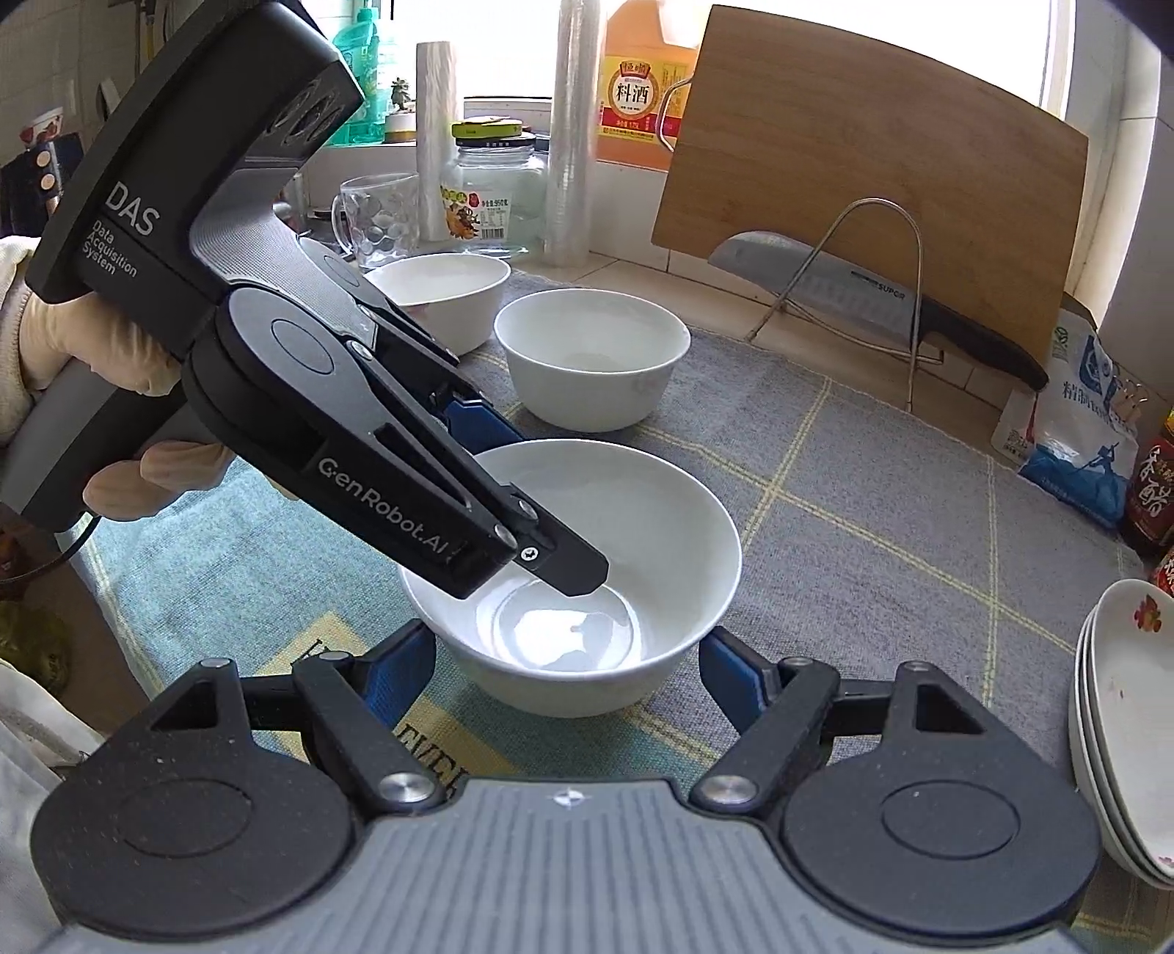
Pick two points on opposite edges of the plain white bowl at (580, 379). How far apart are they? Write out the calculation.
Physical size ≈ 8.6 cm
Edge pixels: (506, 354), (674, 367)
Size in the image = √((674 - 506)² + (367 - 354)²) = 169 px
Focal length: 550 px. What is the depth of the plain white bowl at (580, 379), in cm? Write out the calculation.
Depth = focal length · physical size / size in the image = 550 · 8.6 / 169 = 28.0 cm
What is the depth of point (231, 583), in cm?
22.0
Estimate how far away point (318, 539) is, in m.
0.245
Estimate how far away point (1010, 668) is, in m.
0.202
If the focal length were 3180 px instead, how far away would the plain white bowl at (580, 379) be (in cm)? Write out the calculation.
Depth = focal length · physical size / size in the image = 3180 · 8.6 / 169 = 161.8 cm
